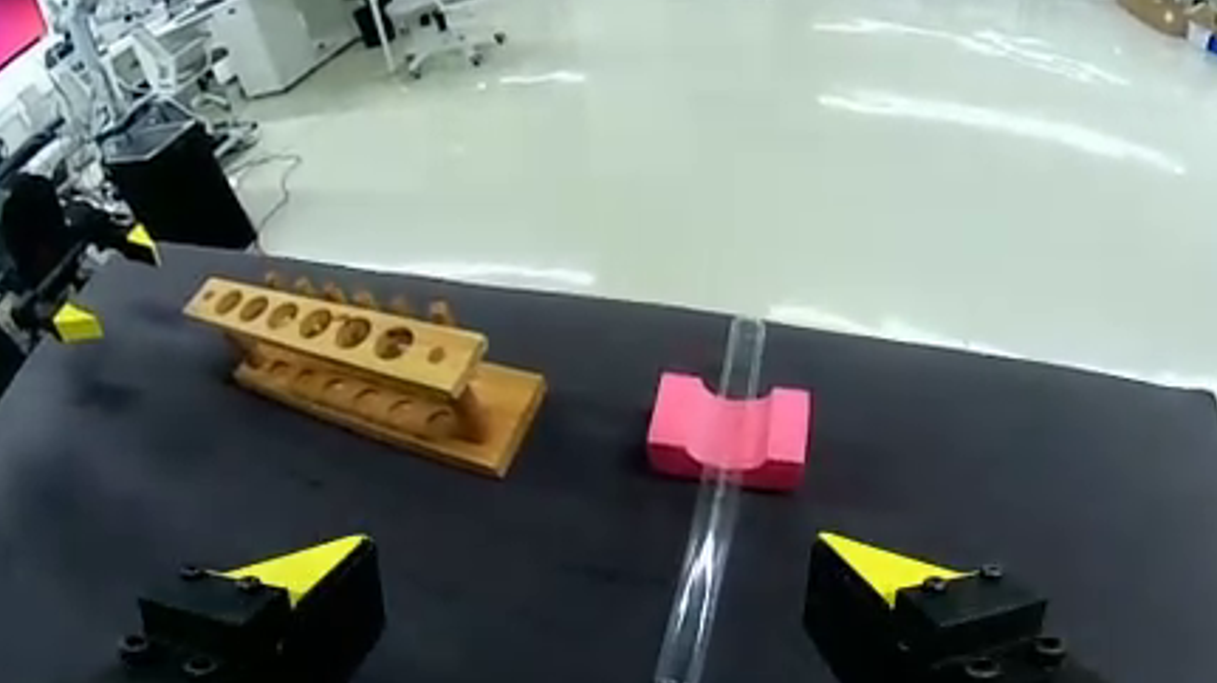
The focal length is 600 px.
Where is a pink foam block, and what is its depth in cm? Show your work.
Pixel: (755, 438)
Opposite edges: (649, 423), (806, 443)
Span in pixels = √((806 - 649)² + (443 - 423)²) = 158 px
True span ≈ 7.9 cm
Depth = focal length × true span / span in pixels = 600 × 7.9 / 158 = 30.0 cm
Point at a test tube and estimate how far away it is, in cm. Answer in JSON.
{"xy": [718, 495], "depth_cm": 30.3}
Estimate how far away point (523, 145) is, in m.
2.170
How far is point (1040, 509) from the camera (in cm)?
26.2
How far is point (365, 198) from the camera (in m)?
2.066
